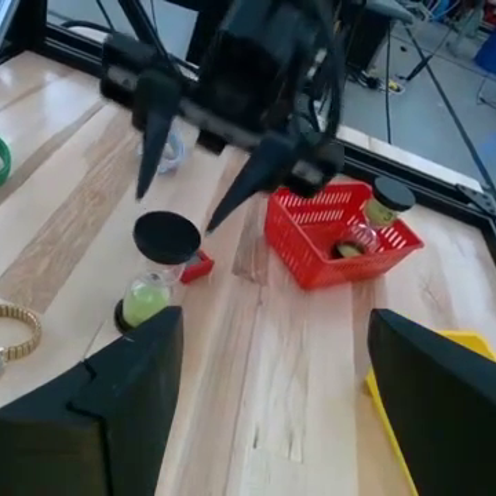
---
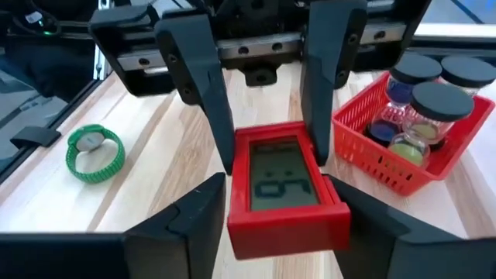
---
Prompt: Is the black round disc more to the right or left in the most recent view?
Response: right

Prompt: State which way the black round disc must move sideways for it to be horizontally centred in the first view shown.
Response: right

